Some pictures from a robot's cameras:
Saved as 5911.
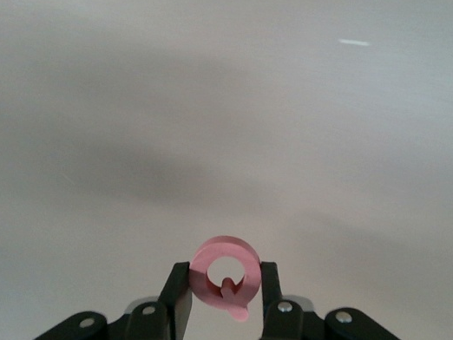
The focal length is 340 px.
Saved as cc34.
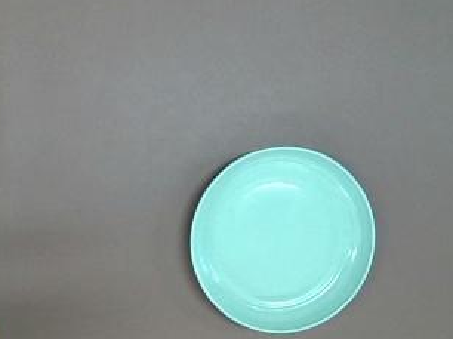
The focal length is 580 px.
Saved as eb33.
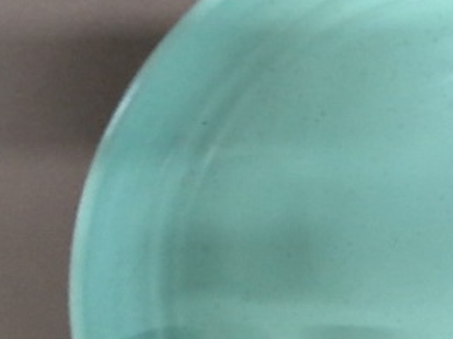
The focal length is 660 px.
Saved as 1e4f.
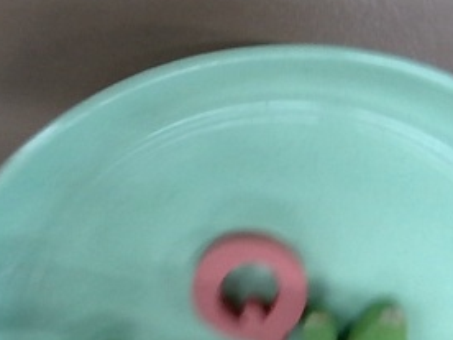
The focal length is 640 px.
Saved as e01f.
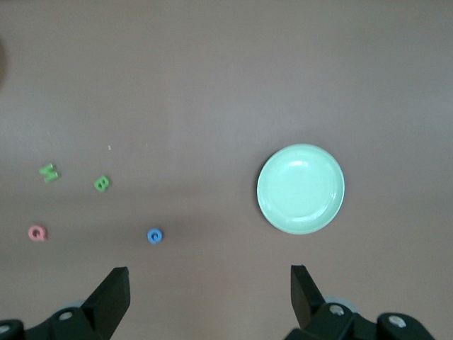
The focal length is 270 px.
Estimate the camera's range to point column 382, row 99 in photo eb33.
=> 0.156m or so.
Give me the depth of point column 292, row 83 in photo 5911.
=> 0.243m, roughly.
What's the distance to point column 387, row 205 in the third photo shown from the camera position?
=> Point column 387, row 205 in the third photo shown sits about 0.161m away.
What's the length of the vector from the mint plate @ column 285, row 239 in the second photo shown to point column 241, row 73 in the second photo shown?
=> 0.184m
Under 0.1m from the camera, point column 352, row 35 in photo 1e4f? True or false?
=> false
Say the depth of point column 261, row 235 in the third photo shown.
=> Its depth is about 0.168m.
